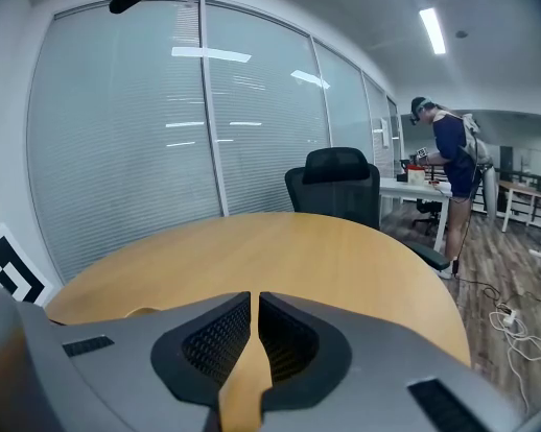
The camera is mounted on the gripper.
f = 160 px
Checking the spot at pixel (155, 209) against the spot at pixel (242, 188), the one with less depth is the spot at pixel (155, 209).
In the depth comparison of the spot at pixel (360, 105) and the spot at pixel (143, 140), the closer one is the spot at pixel (143, 140).
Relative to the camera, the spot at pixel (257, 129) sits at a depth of 935 millimetres.
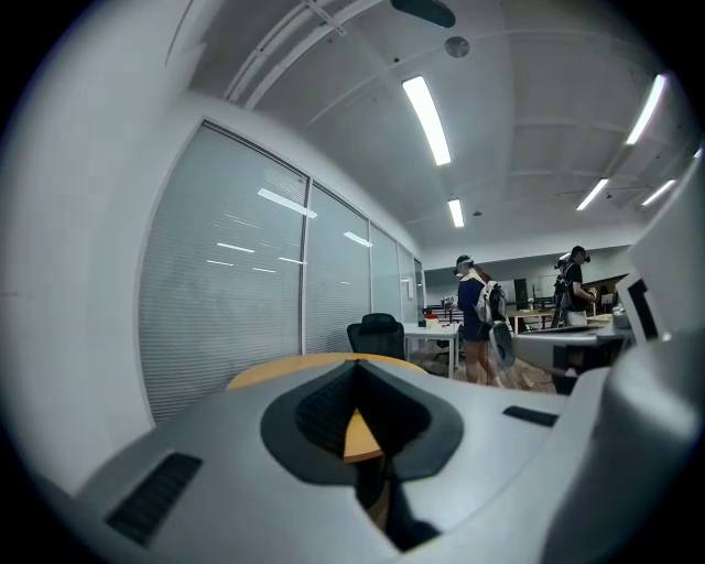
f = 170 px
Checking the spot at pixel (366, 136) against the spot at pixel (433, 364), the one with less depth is the spot at pixel (366, 136).
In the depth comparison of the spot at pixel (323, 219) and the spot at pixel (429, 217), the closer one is the spot at pixel (323, 219).
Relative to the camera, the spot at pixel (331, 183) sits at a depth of 1699 millimetres.
